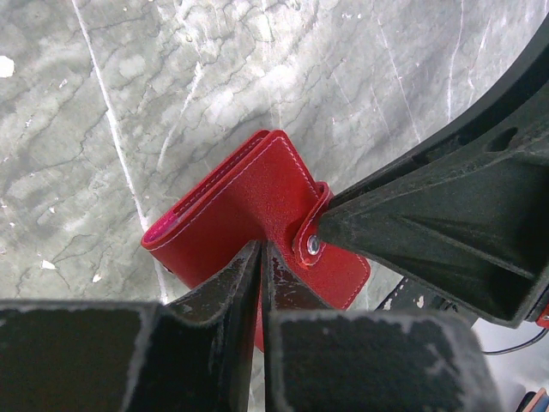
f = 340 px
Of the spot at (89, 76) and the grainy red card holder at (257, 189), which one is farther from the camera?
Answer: the grainy red card holder at (257, 189)
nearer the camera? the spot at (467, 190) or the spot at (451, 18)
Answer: the spot at (467, 190)
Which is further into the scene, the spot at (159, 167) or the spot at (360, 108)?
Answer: the spot at (360, 108)
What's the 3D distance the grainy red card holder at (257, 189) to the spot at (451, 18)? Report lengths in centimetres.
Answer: 18.4 cm
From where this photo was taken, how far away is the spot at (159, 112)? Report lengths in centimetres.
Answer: 13.3 cm
